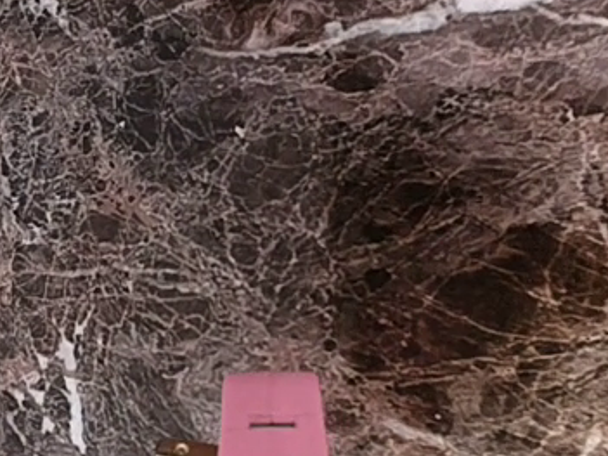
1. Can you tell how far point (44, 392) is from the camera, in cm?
18.2 centimetres
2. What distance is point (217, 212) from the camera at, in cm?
15.8 centimetres
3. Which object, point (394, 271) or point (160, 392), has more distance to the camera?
point (160, 392)
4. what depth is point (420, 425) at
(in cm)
14.1 centimetres
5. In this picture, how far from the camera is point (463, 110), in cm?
13.6 centimetres
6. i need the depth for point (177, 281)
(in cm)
16.3 centimetres
